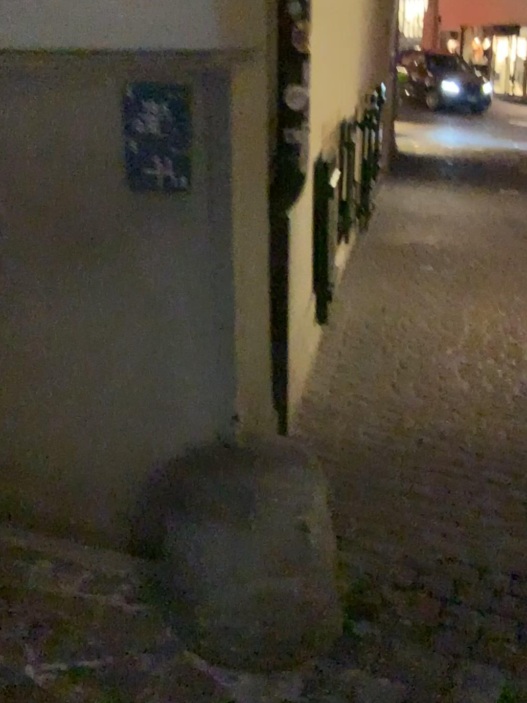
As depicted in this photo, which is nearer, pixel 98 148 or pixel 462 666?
pixel 98 148

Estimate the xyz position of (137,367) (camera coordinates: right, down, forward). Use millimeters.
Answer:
(-303, 37, 1984)

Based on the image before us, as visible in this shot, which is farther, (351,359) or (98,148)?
(351,359)

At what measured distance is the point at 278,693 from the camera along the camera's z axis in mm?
1859

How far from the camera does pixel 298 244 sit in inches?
142

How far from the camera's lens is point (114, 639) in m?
1.92

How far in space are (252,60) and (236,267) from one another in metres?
0.55

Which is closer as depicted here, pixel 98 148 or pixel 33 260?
pixel 98 148

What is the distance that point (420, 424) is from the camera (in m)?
3.25

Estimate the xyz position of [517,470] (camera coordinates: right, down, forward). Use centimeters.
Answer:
(90, 42, 290)

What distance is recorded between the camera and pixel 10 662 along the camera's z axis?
1819 millimetres

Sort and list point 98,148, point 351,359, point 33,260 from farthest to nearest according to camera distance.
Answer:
1. point 351,359
2. point 33,260
3. point 98,148

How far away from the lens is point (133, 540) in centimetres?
214

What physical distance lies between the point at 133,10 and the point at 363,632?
1.56 meters

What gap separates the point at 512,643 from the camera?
6.66 feet

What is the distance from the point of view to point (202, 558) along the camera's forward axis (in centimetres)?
189

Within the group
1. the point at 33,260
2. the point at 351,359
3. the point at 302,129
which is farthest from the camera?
the point at 351,359

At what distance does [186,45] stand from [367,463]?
169cm

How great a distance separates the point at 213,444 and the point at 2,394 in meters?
0.54

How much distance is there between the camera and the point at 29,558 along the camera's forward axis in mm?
2104

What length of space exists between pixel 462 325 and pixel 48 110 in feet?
10.4

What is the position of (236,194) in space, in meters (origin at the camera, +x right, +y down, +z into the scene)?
(-0.07, -0.41, 2.10)

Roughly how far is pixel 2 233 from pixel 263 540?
3.04 feet
